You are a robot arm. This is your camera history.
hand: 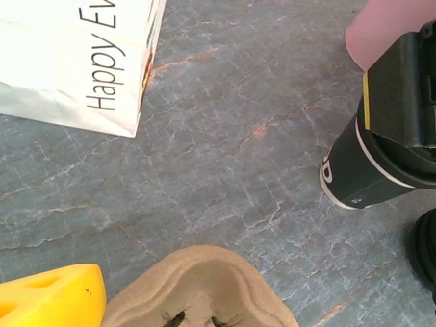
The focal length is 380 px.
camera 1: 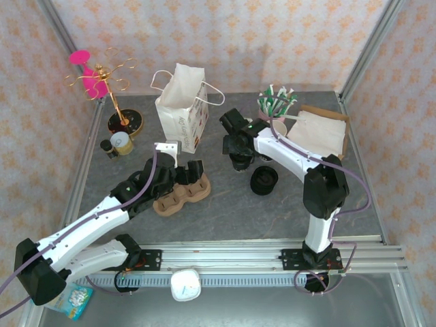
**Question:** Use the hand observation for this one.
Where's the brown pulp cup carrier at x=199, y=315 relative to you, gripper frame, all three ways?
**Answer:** 0.042 m left, 0.132 m down and 0.099 m forward.

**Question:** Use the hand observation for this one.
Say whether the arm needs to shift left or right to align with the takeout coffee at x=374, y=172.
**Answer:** Right.

